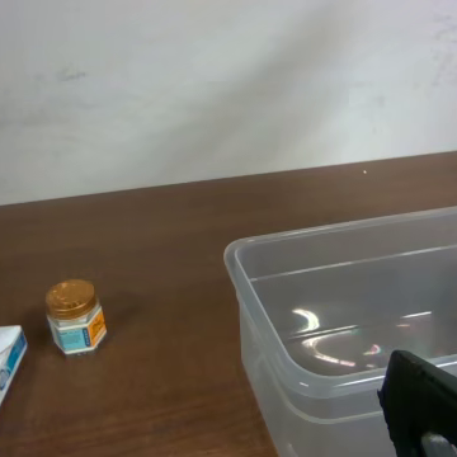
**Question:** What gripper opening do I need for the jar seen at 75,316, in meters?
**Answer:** 0.041 m.

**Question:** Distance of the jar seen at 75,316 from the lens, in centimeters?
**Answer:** 31.8 cm.

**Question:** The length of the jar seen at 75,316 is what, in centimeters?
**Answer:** 5.9 cm.

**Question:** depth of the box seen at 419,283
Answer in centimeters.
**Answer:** 32.9 cm.

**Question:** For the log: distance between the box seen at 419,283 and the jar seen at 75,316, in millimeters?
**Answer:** 274 mm.

